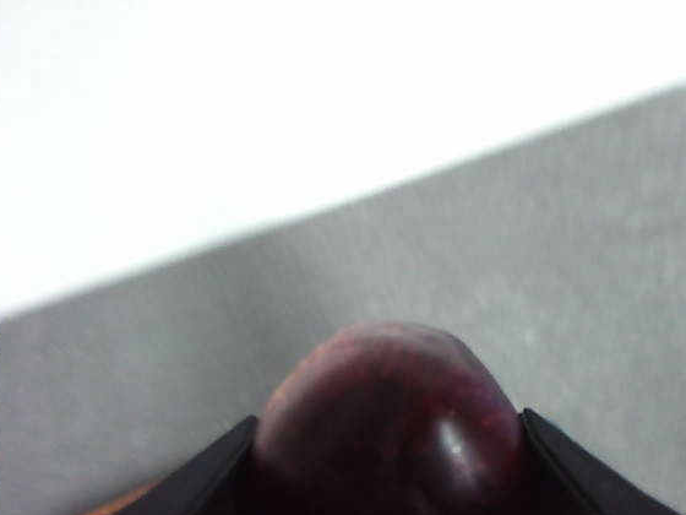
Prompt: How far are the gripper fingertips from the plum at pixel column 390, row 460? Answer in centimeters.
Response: 3.8 centimeters

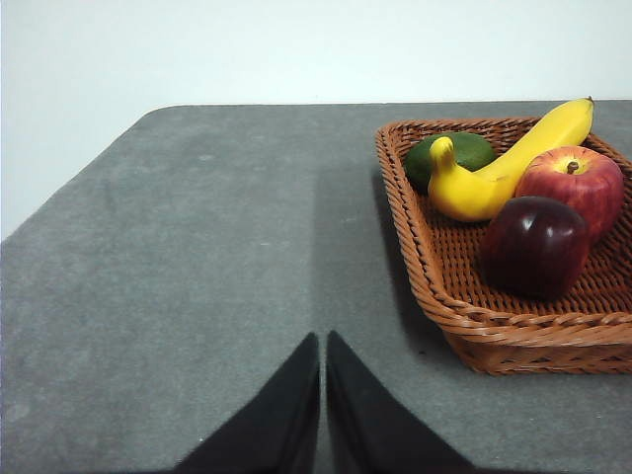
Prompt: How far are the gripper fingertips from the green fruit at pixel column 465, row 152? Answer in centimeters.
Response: 31.6 centimeters

